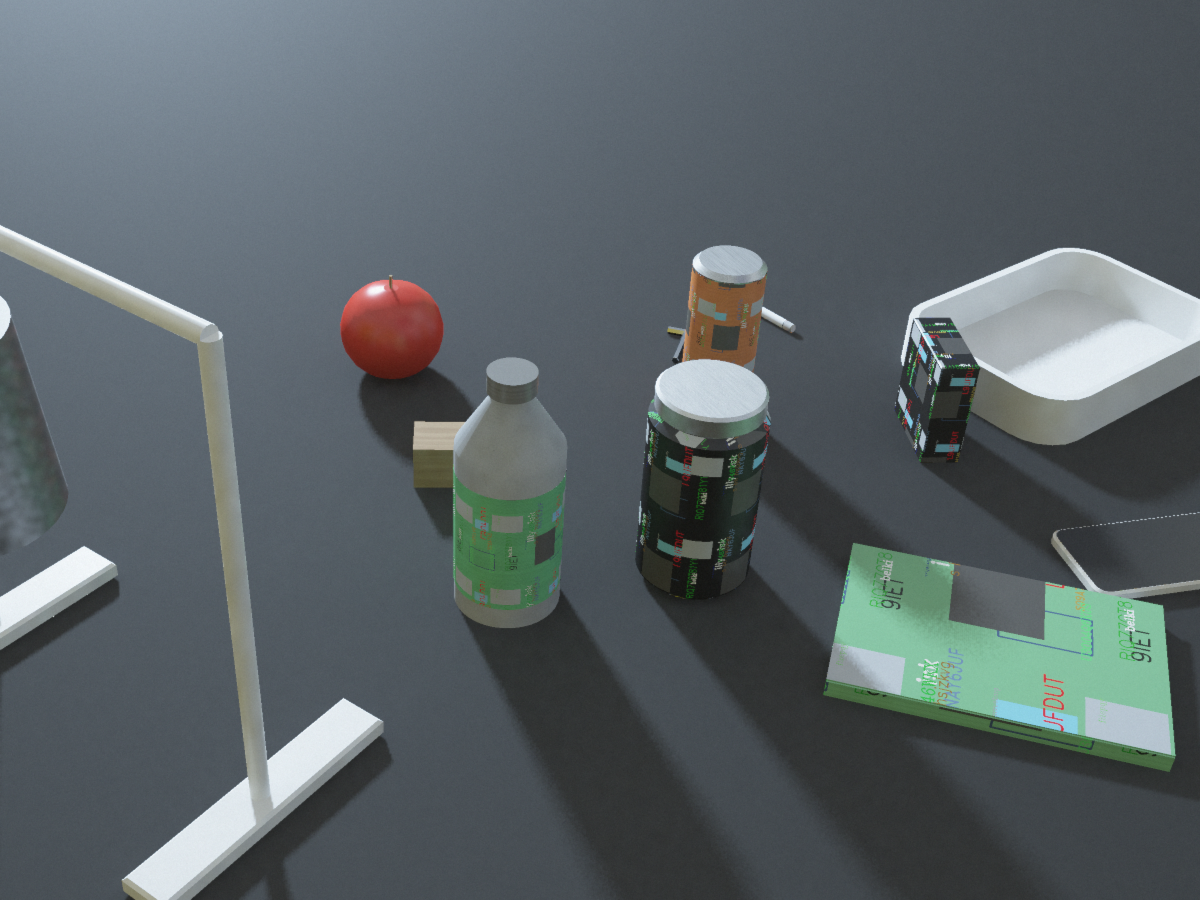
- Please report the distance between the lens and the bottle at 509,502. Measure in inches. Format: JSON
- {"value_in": 33.6}
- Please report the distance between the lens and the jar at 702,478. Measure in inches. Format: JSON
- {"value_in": 34.6}
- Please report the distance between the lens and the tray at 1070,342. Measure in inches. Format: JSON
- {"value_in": 48.6}
